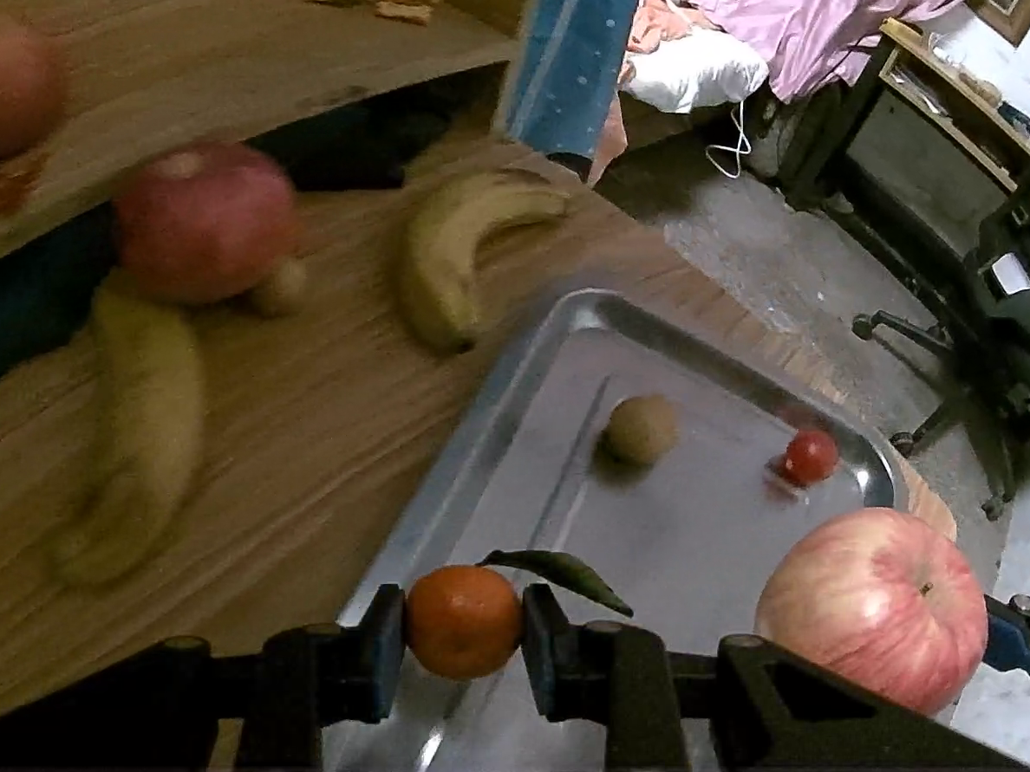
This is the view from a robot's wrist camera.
Question: From the camera's view, which way should the leafy mandarin near [462, 622] be slid if it is meant to get closer to the kiwi near [642, 430] sideways: right or left?
Answer: Right.

Question: If you nudge a selection box from the leafy mandarin near [462, 622] to the kiwi near [642, 430] on this image using arrow keys, do you press right or left?
Answer: Right.

Question: If a pan meant to centre the steel tray near [735, 373] went the wrong way, which edge of the view would the steel tray near [735, 373] drift toward, right or left?
Answer: Right.

Question: After exchanging the positions of the leafy mandarin near [462, 622] and the kiwi near [642, 430], would the camera see the kiwi near [642, 430] as the more distant of the two?
Answer: No.

